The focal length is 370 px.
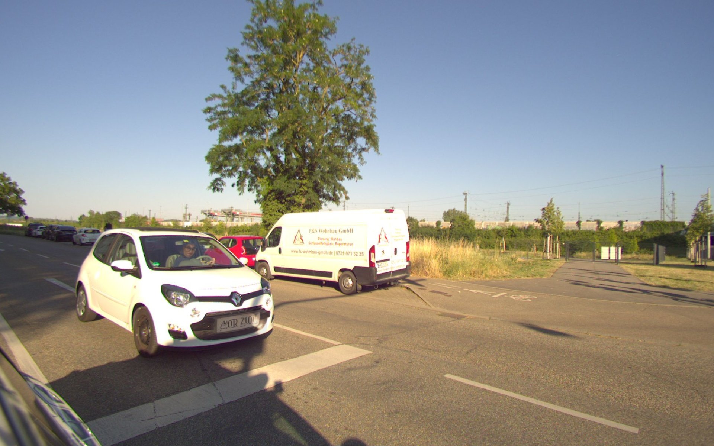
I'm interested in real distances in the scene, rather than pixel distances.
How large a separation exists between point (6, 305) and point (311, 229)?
7210mm

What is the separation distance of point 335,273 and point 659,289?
11479 millimetres

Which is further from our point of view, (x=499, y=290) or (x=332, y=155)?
(x=332, y=155)

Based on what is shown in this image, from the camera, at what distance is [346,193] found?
932 inches

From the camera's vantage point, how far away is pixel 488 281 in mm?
14082

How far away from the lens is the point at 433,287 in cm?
1203

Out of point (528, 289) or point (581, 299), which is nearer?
point (581, 299)

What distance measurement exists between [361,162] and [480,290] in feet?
53.9

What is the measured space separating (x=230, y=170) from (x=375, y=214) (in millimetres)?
18045

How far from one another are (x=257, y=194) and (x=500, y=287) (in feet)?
58.1

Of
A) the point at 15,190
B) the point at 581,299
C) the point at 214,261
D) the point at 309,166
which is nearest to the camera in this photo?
the point at 214,261

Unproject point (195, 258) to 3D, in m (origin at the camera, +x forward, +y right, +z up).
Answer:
(5.99, -2.53, -0.58)

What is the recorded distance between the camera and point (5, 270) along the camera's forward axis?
1219 centimetres

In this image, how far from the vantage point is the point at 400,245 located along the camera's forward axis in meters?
11.4

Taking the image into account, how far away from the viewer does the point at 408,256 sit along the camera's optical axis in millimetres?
11690

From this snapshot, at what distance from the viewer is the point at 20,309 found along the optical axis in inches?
257

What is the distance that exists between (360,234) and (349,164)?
14.8 m

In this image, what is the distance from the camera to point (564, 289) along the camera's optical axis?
492 inches

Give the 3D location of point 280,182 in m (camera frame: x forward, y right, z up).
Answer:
(22.25, -4.25, 2.27)

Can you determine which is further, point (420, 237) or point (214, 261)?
point (420, 237)

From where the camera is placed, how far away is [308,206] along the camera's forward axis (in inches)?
929

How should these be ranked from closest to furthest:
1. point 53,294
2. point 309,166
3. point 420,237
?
point 53,294 < point 420,237 < point 309,166

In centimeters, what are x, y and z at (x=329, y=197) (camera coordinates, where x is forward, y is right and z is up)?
(2504, -149, 161)
